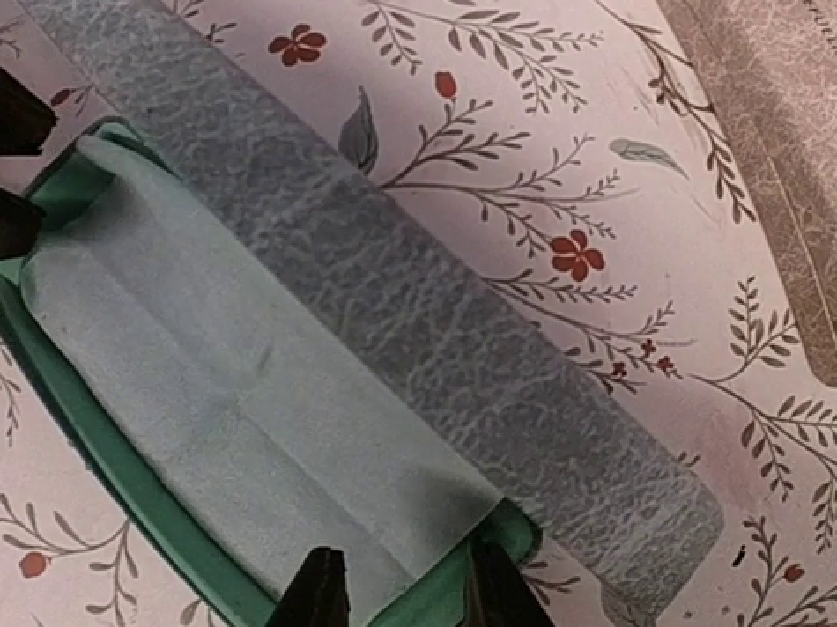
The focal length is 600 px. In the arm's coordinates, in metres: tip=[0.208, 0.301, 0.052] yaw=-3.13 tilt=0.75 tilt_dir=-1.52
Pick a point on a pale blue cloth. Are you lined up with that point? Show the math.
Pale blue cloth: pixel (272, 432)
Spot straight below the gripper: (412, 539)
Error right in the image ≈ -0.033 m
Error up in the image ≈ 0.025 m
Image right, in the arm's axes = (cos(yaw), sin(yaw)) = (cos(-3.13), sin(-3.13)) = (-1.000, -0.012)
Image up, in the arm's axes = (-sin(yaw), cos(yaw)) = (0.012, -1.000)
Move = error right × image right + error up × image up = -0.033 × (-1.000, -0.012) + 0.025 × (0.012, -1.000) = (0.033, -0.025) m
Goal = tip + move = (0.208, 0.301) + (0.033, -0.025) = (0.241, 0.276) m
Distance to move = √(0.033² + (-0.025)²) = 0.041 m
Lined up (within 0.02 m)? 0.041 ≥ 0.02, so no
